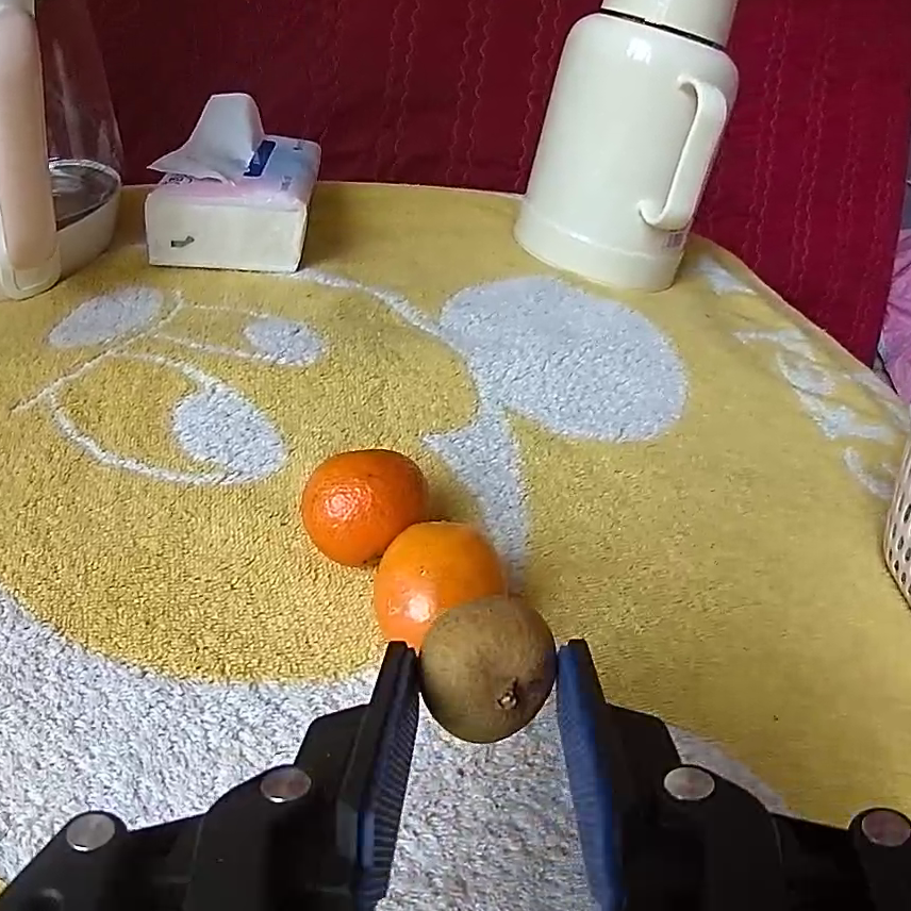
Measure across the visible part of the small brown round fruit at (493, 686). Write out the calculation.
Actual size ≈ 2.6 cm
Endpoints: (470, 603), (508, 736)
Size in pixels = √((508 - 470)² + (736 - 603)²) = 138 px
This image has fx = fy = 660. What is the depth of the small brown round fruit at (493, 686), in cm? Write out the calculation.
Distance = focal length × actual size / size in pixels = 660 × 2.6 / 138 = 12.4 cm
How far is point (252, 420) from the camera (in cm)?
24.5
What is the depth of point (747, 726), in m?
0.19
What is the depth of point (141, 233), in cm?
35.2
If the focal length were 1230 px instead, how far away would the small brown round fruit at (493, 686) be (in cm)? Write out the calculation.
Distance = focal length × actual size / size in pixels = 1230 × 2.6 / 138 = 23.2 cm
